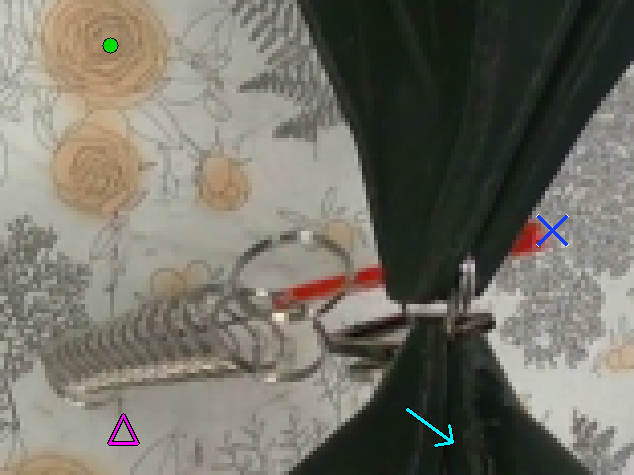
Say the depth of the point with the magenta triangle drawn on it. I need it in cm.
Around 29.8 cm.
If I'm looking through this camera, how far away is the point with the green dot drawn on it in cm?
Around 31.2 cm.
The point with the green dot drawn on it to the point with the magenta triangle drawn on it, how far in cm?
Around 12.0 cm.
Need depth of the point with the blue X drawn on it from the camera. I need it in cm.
Around 36.5 cm.
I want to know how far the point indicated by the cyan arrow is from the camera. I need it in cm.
Around 9.8 cm.
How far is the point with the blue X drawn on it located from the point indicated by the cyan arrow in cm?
Around 27.9 cm.
